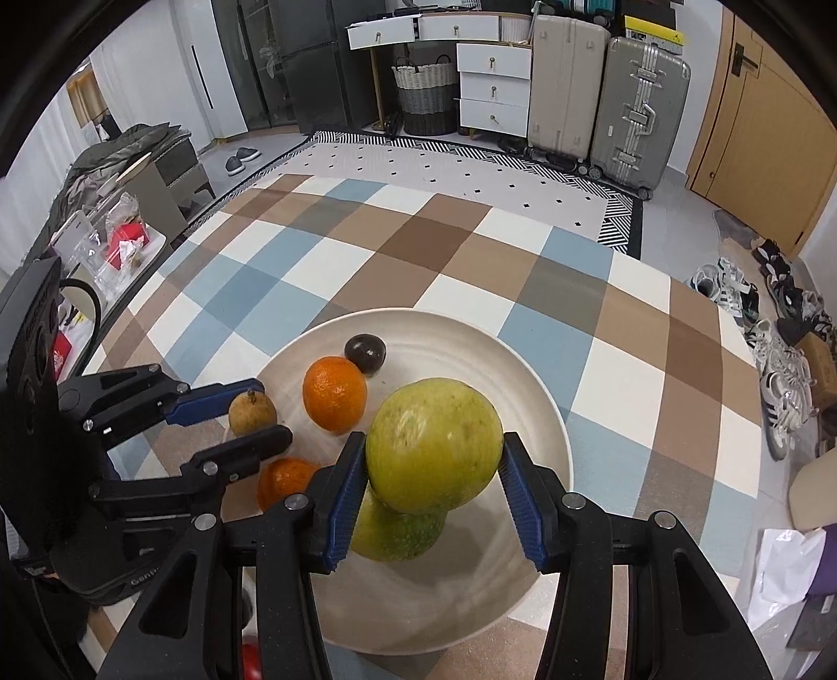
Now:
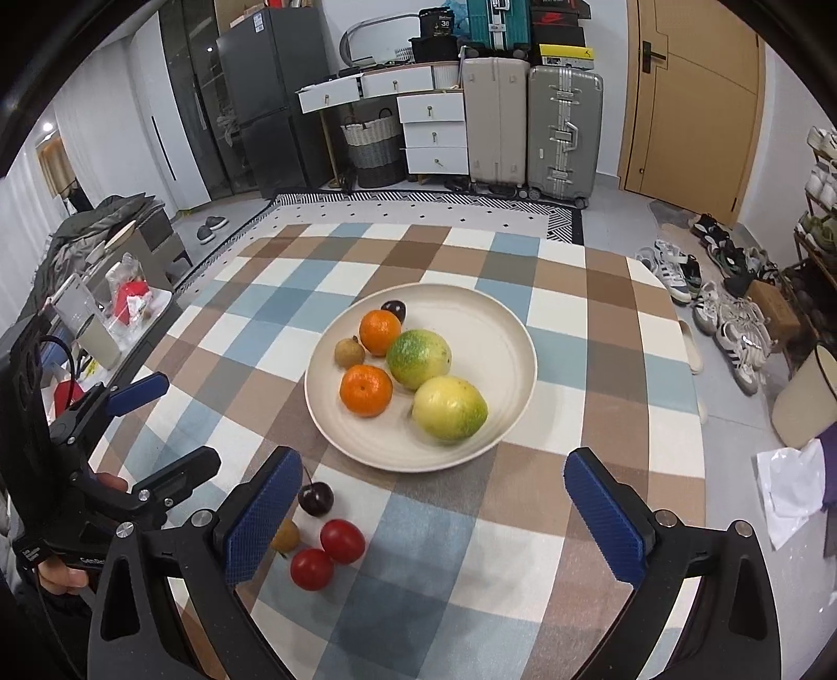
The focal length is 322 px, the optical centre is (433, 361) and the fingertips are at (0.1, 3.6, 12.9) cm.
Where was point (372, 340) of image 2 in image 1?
[317, 412]
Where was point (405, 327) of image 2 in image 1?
[378, 381]
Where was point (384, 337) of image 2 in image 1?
[333, 415]
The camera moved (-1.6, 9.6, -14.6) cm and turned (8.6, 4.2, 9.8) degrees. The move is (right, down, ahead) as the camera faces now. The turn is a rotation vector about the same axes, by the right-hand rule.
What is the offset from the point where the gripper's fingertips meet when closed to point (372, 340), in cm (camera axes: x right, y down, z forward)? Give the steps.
In image 1: (317, 412)
Lens distortion: small
Without the rotation = (317, 412) rotated by (-8.6, -4.2, -9.8) degrees = (300, 488)
Disparity in y = 488 − 340 = 148 px
Pixels from centre = 488 − 361 = 127 px
Depth = (focal length × move down − pixels from centre × move ahead) ÷ disparity = (322 × 9.6 − 127 × (-14.6)) ÷ 148 = (3091.2 − (-1854.2)) ÷ 148 = 4945.4 ÷ 148 = 33.4 cm
Right of the camera = (x − centre x) × depth ÷ focal length = (372 − 433) × 33.4 ÷ 322 = -6.3 cm
Down from the camera = (y − centre y) × depth ÷ focal length = (340 − 361) × 33.4 ÷ 322 = -2.2 cm
From the fingertips = (right, down, depth) − fingertips = (-6.3, -2.2, 33.4) − (0.1, 3.6, 12.9) = (-6.4, -5.8, 20.5) cm
Between the fingers? no
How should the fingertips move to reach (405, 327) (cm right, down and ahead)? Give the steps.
In image 1: (378, 381)
Lens distortion: small
Without the rotation = (378, 381) rotated by (-8.6, -4.2, -9.8) degrees = (360, 442)
Disparity in y = 442 − 327 = 115 px
Pixels from centre = 442 − 361 = 81 px
Depth = (focal length × move down − pixels from centre × move ahead) ÷ disparity = (322 × 9.6 − 81 × (-14.6)) ÷ 115 = (3091.2 − (-1182.6)) ÷ 115 = 4273.8 ÷ 115 = 37.2 cm
Right of the camera = (x − centre x) × depth ÷ focal length = (405 − 433) × 37.2 ÷ 322 = -3.2 cm
Down from the camera = (y − centre y) × depth ÷ focal length = (327 − 361) × 37.2 ÷ 322 = -3.9 cm
From the fingertips = (right, down, depth) − fingertips = (-3.2, -3.9, 37.2) − (0.1, 3.6, 12.9) = (-3.3, -7.5, 24.3) cm
Between the fingers? no
